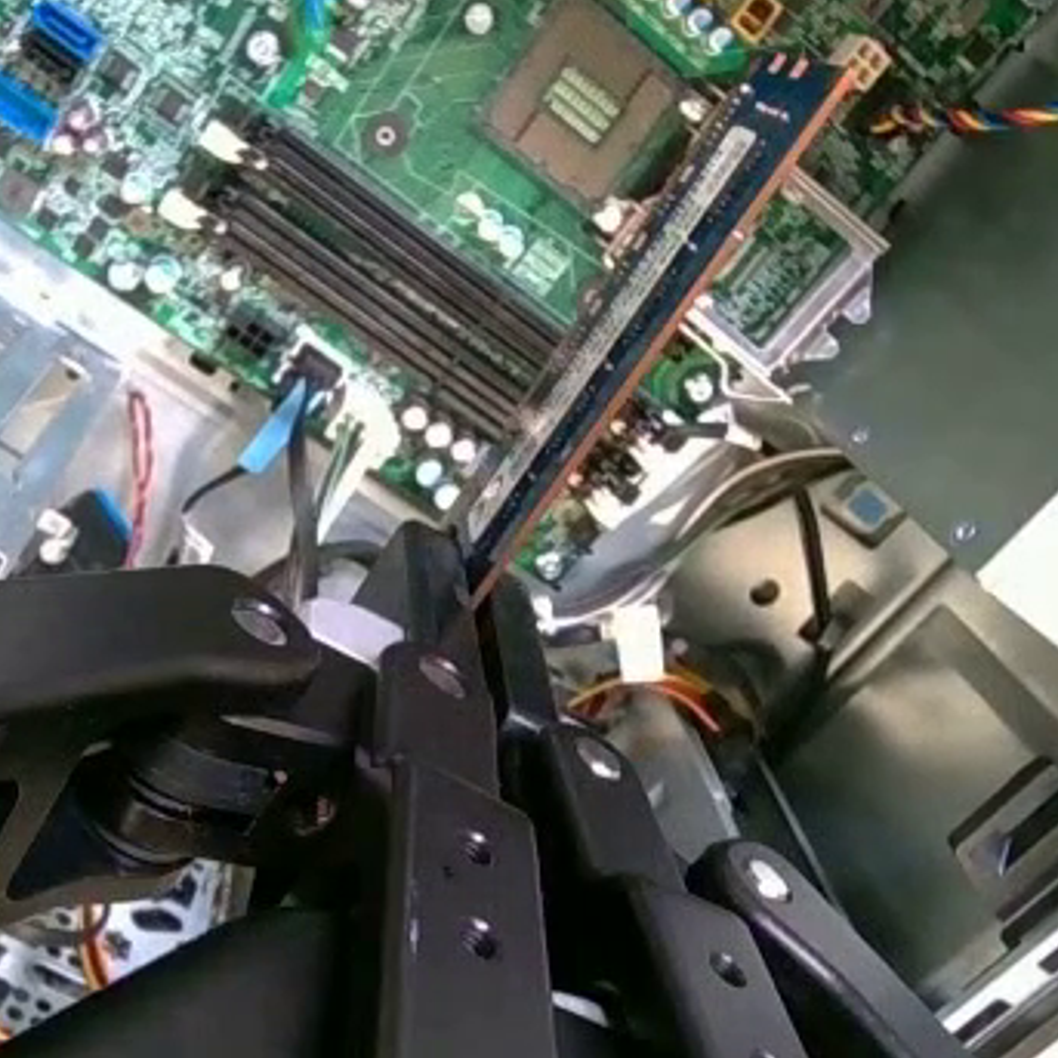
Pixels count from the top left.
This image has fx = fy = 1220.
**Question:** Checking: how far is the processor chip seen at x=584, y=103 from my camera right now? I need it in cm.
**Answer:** 33.3 cm

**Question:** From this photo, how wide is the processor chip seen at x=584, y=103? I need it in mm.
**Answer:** 41 mm

